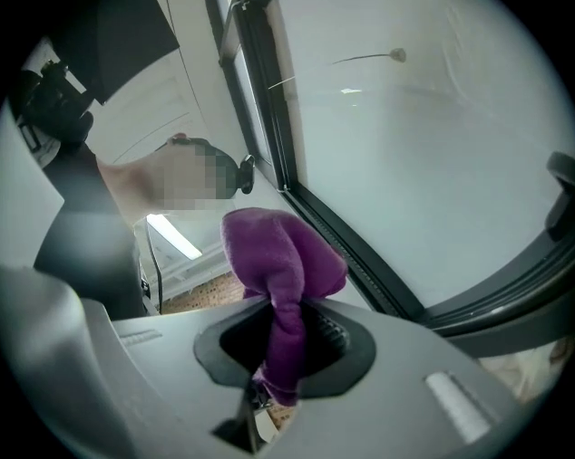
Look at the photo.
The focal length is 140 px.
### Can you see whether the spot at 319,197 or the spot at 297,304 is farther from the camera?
The spot at 319,197

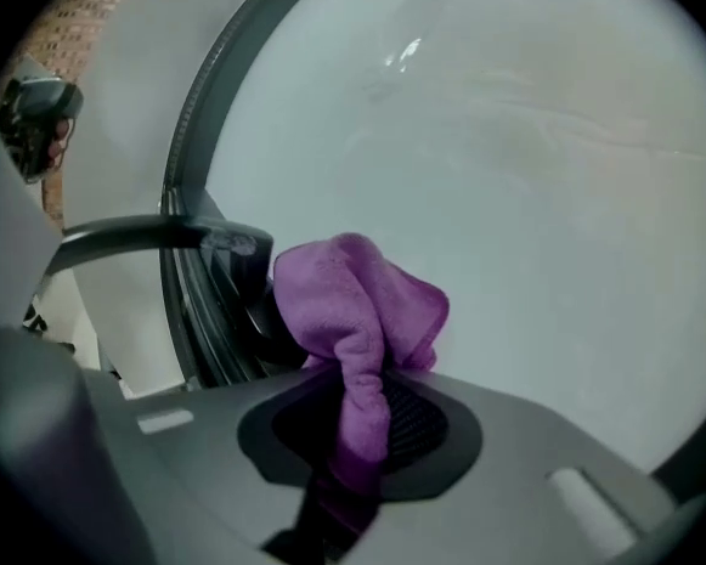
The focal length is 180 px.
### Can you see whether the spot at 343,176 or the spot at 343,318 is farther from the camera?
The spot at 343,176

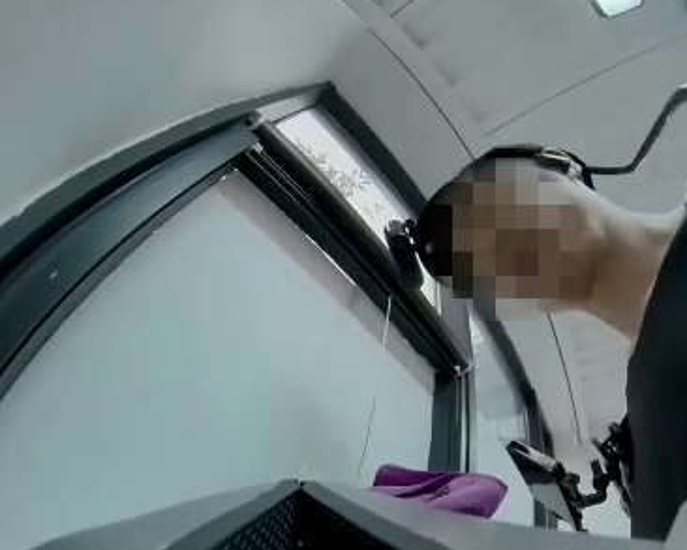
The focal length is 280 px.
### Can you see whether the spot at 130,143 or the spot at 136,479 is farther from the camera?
The spot at 130,143

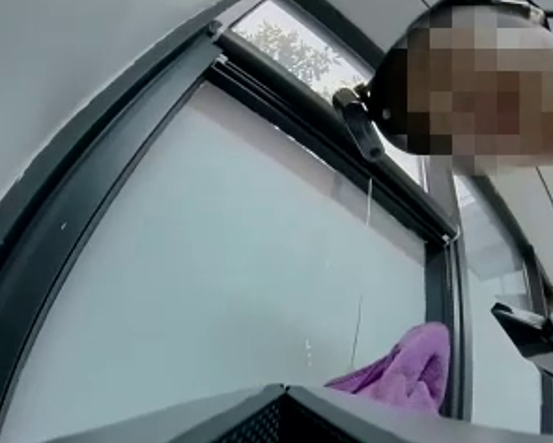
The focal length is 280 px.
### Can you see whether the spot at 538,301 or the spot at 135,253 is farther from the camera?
The spot at 538,301

